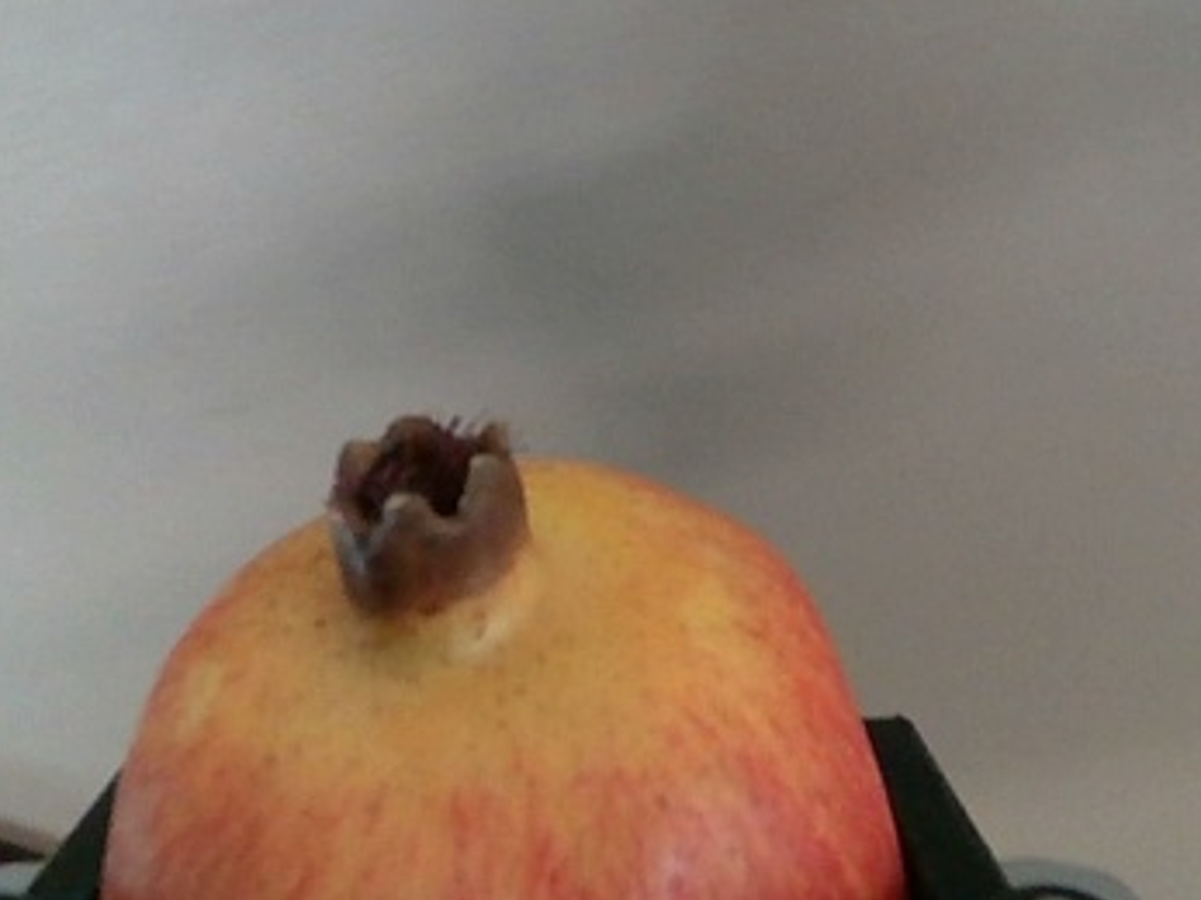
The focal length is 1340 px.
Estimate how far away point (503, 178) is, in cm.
30.6
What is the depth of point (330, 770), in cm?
10.7
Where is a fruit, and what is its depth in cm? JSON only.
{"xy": [500, 801], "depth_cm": 10.4}
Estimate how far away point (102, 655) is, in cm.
41.2
